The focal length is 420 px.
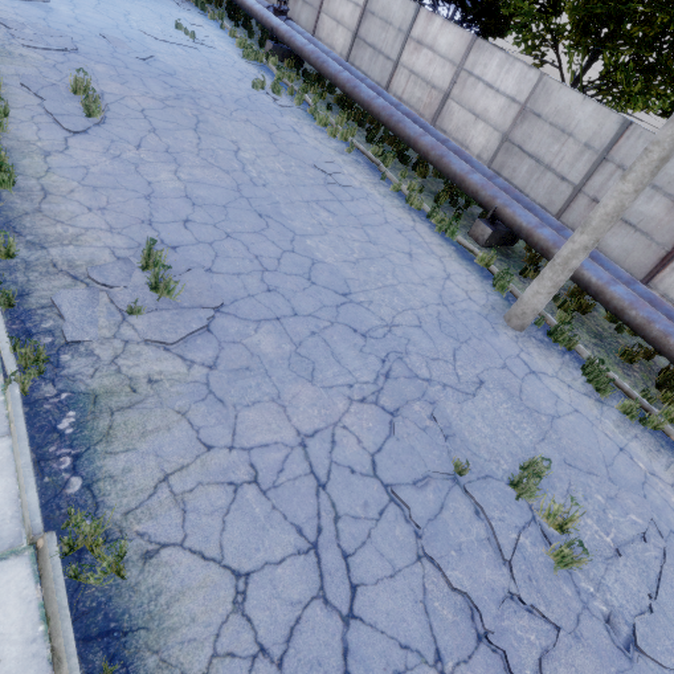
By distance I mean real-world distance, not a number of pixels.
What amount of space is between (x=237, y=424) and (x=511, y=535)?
3.29 m

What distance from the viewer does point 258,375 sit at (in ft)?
17.0

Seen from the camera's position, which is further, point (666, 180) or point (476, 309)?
point (666, 180)

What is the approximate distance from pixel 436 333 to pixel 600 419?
318 centimetres

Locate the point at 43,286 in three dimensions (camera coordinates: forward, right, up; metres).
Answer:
(5.01, -3.37, 0.59)

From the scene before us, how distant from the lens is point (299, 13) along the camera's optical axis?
63.7 ft

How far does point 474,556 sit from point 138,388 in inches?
154

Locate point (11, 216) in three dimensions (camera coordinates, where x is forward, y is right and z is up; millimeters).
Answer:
(5611, -4201, 1567)

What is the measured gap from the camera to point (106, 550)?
3.45 meters

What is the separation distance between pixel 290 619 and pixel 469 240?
30.9 ft

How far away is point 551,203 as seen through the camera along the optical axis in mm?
11937

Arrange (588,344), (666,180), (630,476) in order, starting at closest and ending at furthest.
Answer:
(630,476), (588,344), (666,180)

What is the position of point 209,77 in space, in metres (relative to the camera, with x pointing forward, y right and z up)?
(12.38, -3.71, 7.64)

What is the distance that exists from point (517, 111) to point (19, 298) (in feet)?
43.5

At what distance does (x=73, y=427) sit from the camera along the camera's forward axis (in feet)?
13.2

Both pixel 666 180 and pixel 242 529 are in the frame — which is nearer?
pixel 242 529

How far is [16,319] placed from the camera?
15.1ft

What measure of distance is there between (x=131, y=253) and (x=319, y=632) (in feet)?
16.6

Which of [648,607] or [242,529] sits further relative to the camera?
[648,607]

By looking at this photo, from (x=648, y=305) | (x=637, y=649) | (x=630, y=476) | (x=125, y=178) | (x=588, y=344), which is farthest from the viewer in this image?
(x=588, y=344)

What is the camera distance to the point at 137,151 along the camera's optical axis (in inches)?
311

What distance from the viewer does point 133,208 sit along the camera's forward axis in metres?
6.64

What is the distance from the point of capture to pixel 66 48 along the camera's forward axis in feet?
32.8
